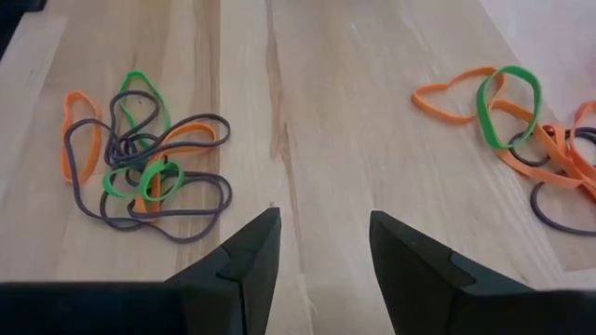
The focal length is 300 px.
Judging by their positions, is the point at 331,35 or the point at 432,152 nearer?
the point at 432,152

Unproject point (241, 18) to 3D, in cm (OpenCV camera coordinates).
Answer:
(-5.1, -13.5, 26.9)

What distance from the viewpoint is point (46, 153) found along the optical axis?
20.7 cm

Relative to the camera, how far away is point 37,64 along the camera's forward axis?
0.248 meters

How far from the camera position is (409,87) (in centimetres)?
22.6

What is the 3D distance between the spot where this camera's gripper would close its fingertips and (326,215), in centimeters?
7.3

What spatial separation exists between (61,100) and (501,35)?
1.167 ft

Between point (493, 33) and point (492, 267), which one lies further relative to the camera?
point (493, 33)

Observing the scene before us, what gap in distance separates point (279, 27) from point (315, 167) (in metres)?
0.141

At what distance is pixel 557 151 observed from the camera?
186 mm

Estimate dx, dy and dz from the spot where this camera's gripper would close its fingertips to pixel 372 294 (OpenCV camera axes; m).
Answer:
(0.028, 0.048, 0.051)

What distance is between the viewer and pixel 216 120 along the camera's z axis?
0.708 feet

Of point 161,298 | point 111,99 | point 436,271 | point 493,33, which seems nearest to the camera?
point 161,298

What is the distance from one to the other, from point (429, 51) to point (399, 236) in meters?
0.211

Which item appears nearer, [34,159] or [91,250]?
[91,250]

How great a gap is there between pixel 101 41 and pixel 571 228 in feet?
1.211

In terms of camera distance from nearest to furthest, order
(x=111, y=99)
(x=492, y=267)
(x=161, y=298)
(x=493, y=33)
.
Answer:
(x=161, y=298)
(x=492, y=267)
(x=111, y=99)
(x=493, y=33)

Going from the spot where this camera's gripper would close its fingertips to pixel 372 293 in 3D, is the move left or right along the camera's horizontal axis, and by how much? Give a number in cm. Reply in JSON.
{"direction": "right", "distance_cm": 2.9}

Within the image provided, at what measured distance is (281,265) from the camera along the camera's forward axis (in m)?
0.168

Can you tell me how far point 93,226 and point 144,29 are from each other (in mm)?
180

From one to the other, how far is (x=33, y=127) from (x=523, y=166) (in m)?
0.338

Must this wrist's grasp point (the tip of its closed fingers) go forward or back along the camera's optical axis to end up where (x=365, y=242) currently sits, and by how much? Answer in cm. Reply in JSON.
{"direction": "forward", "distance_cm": 6.4}

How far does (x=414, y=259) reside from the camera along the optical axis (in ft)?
0.240

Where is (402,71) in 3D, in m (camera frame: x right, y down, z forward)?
(0.080, -0.076, 0.234)

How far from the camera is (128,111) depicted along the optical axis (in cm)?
22.1

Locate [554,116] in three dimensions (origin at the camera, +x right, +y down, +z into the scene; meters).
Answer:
(0.179, -0.037, 0.210)

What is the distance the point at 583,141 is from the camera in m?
0.200
